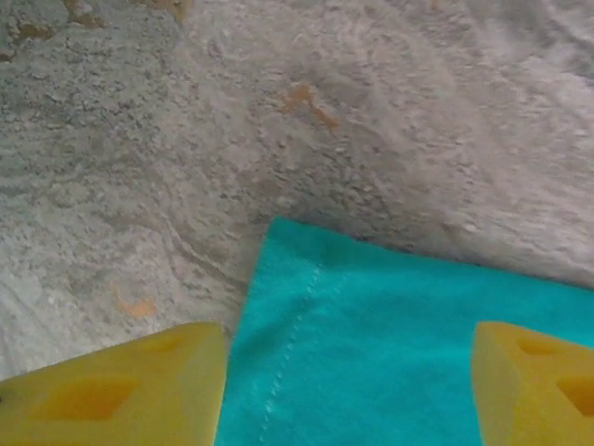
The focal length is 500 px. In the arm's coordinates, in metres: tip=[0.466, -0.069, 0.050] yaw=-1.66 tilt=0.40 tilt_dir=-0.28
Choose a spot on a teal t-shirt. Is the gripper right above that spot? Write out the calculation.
Teal t-shirt: pixel (438, 364)
Spot straight below the gripper: (338, 302)
Offset right in the picture ≈ 0.025 m
Offset up in the picture ≈ -0.018 m
Picture right, in the arm's axes = (cos(yaw), sin(yaw)) = (cos(-1.66), sin(-1.66)) = (-0.089, -0.996)
Picture up, in the arm's axes = (-sin(yaw), cos(yaw)) = (0.996, -0.089)
Move = offset right · picture right + offset up · picture up = 0.025 · (-0.089, -0.996) + (-0.018) · (0.996, -0.089) = (-0.020, -0.023) m
Goal = tip + move = (0.466, -0.069) + (-0.020, -0.023) = (0.446, -0.092) m
Length of the move = √((-0.020)² + (-0.023)²) = 0.030 m
Lined up (within 0.02 m)? 0.030 ≥ 0.02, so no
